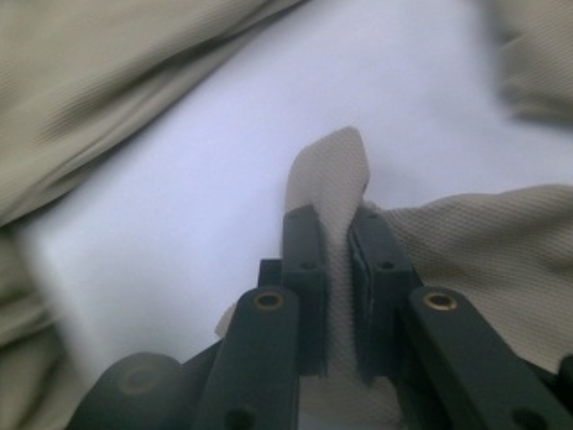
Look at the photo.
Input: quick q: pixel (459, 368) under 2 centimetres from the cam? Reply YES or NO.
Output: NO.
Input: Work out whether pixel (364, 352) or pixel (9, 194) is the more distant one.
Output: pixel (9, 194)
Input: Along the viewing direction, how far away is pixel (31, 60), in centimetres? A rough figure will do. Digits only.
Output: 16
